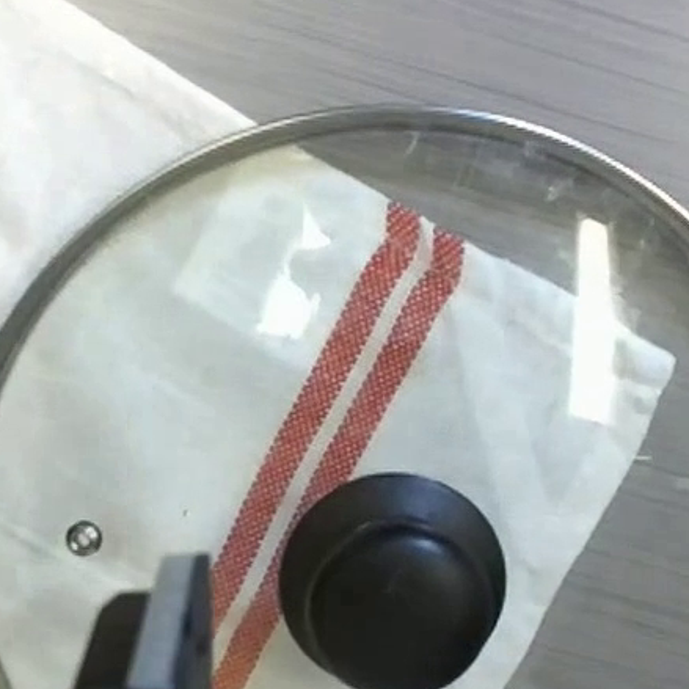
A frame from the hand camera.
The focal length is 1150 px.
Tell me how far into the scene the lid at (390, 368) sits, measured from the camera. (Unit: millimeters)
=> 324 millimeters
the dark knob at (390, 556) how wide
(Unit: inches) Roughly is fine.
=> 2 inches
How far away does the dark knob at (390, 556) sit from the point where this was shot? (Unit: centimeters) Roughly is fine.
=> 28 centimeters
